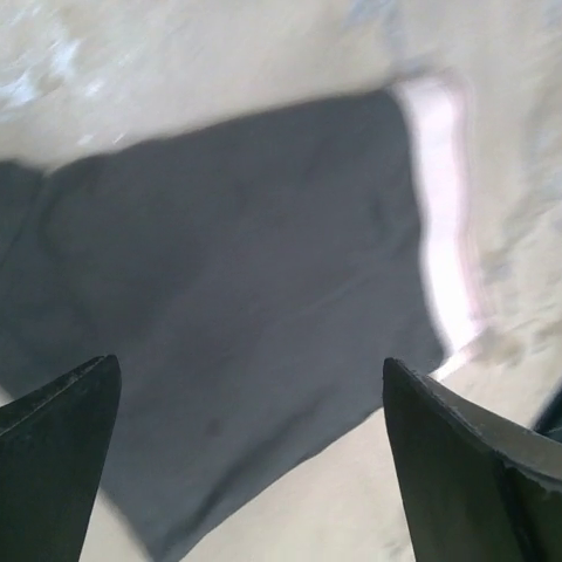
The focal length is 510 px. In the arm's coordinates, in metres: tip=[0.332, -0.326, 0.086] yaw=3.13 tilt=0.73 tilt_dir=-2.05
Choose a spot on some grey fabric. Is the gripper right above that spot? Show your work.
Grey fabric: at (204, 254)
Going straight down, the gripper lands at: (189, 306)
Offset right in the picture: about 0.007 m
Offset up in the picture: about 0.023 m
Picture right, in the arm's axes = (cos(yaw), sin(yaw)) = (cos(3.13), sin(3.13)) = (-1.000, 0.012)
Picture up, in the arm's axes = (-sin(yaw), cos(yaw)) = (-0.012, -1.000)
Move = offset right * picture right + offset up * picture up = 0.007 * (-1.000, 0.012) + 0.023 * (-0.012, -1.000) = (-0.007, -0.023) m
Target = tip + move = (0.332, -0.326) + (-0.007, -0.023) = (0.325, -0.349) m
Length of the move = sqrt((-0.007)^2 + (-0.023)^2) = 0.024 m
Lined up (within 0.02 m)? 0.024 >= 0.02, so no
